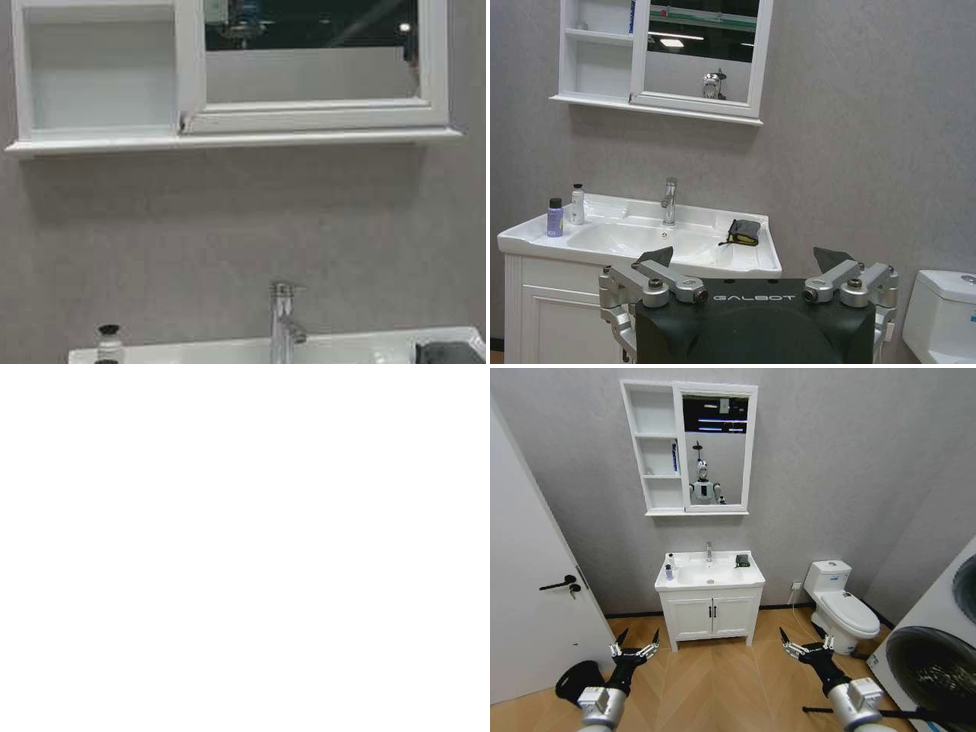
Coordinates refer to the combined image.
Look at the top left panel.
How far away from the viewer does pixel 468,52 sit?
Approximately 126.9 centimeters.
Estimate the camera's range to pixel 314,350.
Approximately 116.7 centimeters.
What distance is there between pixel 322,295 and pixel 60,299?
Approximately 50.1 centimeters.
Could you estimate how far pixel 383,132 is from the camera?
Approximately 112.3 centimeters.
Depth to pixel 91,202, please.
Approximately 112.4 centimeters.
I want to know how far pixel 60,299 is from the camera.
Approximately 110.5 centimeters.
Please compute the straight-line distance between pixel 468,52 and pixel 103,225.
Approximately 76.9 centimeters.
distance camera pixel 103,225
Approximately 112.6 centimeters.
